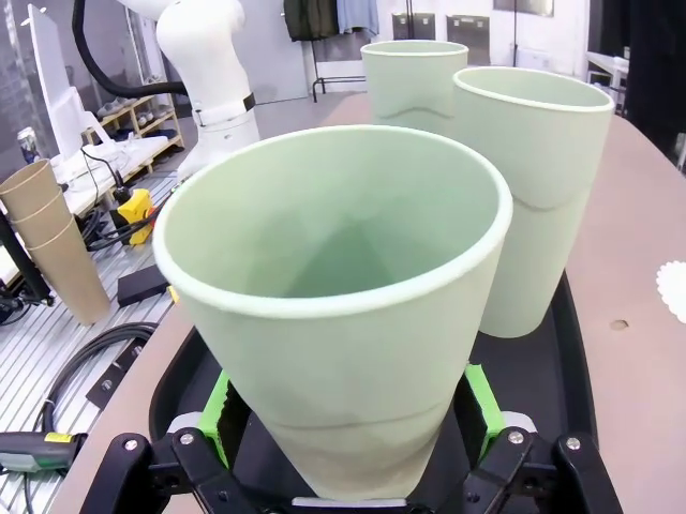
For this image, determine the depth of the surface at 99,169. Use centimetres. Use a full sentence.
The surface at 99,169 lies at roughly 81.1 cm from the camera.
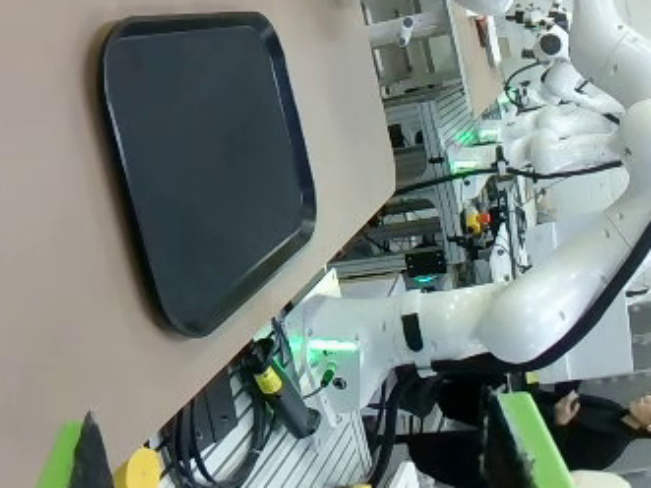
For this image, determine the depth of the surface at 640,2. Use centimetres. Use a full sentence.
The surface at 640,2 lies at roughly 470.4 cm from the camera.
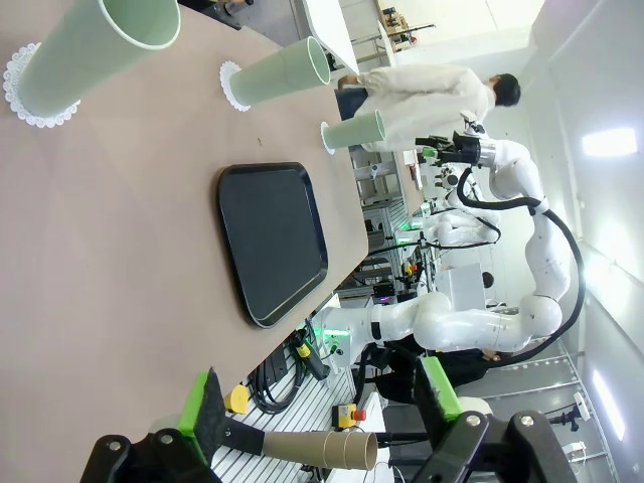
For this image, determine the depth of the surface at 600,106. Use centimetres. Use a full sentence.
The surface at 600,106 lies at roughly 255.0 cm from the camera.
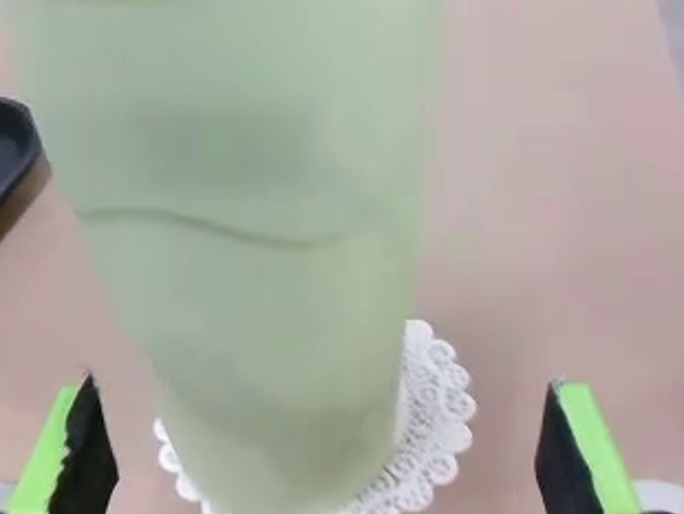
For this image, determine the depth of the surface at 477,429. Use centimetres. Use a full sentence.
The surface at 477,429 lies at roughly 23.5 cm from the camera.
